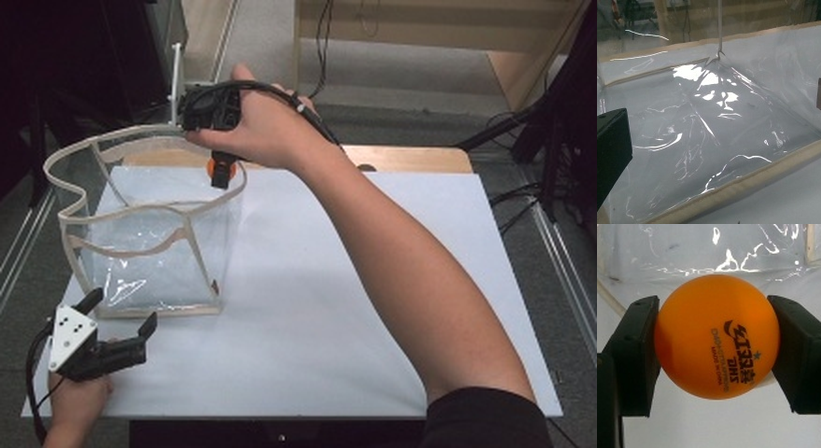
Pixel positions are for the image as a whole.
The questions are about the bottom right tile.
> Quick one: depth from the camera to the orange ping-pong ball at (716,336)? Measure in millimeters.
Looks like 80 millimeters.
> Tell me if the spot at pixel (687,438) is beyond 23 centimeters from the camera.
Yep.
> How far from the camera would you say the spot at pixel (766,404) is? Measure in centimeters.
It's about 34.6 centimeters away.
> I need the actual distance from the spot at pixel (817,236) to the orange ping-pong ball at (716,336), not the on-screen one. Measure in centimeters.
approx 28.0 centimeters
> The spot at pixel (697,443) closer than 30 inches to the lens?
Yep.
